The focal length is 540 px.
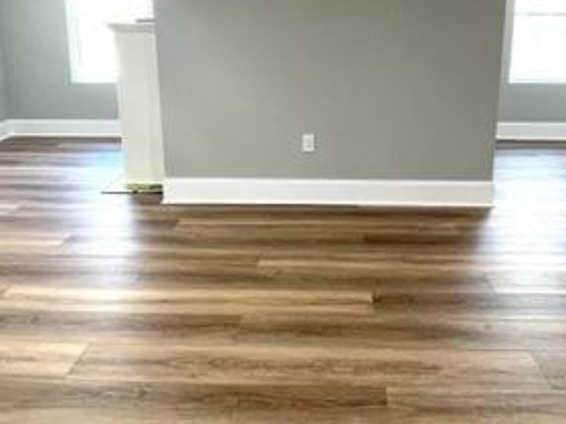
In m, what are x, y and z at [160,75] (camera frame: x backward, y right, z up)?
(-3.63, -0.82, 0.95)

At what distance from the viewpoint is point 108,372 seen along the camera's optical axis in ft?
7.15

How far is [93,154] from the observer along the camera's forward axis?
205 inches

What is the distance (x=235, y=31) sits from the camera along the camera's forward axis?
3488 millimetres

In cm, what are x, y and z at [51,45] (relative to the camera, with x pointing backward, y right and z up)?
(-562, -241, 179)

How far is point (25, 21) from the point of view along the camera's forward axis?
5.56 m

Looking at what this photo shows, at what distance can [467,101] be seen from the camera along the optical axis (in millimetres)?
3491

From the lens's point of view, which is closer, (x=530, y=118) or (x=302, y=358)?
(x=302, y=358)

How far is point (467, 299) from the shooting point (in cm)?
257

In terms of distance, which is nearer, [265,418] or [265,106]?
[265,418]

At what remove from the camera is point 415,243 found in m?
3.16

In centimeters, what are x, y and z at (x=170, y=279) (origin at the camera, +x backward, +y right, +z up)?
(-285, -55, -32)

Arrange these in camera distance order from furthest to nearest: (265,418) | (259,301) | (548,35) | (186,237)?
(548,35)
(186,237)
(259,301)
(265,418)

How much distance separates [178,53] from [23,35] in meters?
2.98

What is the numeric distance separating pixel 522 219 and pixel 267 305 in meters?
1.91

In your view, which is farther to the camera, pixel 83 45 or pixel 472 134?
pixel 83 45

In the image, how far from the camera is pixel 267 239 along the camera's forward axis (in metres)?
3.28

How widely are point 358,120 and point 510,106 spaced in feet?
8.68

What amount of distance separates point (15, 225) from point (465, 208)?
296 centimetres

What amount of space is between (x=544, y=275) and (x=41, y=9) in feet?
17.4

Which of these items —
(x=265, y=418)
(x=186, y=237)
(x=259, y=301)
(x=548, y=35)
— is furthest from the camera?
(x=548, y=35)

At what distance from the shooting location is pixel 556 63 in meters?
5.26

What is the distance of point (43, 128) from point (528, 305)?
17.2 ft
